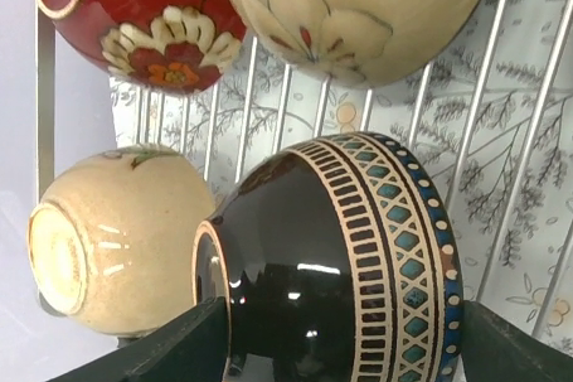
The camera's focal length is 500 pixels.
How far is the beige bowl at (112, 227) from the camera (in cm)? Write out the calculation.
True size ≈ 9.9 cm
Edge pixels: (95, 330), (136, 146)
Apparent size = sqrt((136 - 95)^2 + (330 - 146)^2) = 189 px
Distance from the camera = focal length * true size / apparent size = 500 * 9.9 / 189 = 26.2 cm
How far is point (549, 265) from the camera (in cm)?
21.5
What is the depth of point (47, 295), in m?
0.258
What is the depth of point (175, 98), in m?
0.344
